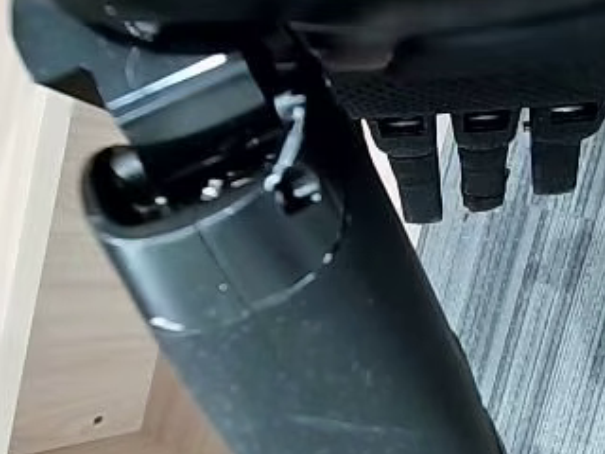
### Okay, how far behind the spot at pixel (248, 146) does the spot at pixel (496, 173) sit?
0.10 metres

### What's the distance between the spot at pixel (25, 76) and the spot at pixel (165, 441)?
0.56 metres

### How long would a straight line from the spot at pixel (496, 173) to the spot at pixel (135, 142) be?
0.13 metres

